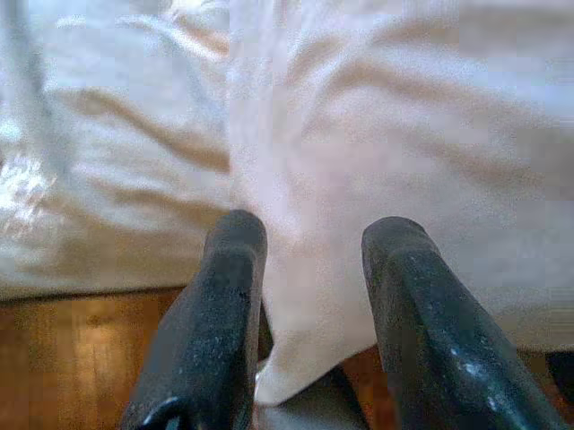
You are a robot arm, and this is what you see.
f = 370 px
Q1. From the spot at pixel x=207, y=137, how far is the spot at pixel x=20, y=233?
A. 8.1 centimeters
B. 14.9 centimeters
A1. B.

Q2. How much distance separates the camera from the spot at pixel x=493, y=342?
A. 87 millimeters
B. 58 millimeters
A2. B.

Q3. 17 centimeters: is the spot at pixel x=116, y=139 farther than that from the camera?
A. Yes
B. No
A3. A.

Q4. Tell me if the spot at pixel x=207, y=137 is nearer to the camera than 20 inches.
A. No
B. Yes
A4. B.

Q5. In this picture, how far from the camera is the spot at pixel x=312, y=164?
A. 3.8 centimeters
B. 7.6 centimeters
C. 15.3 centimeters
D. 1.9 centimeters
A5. C.

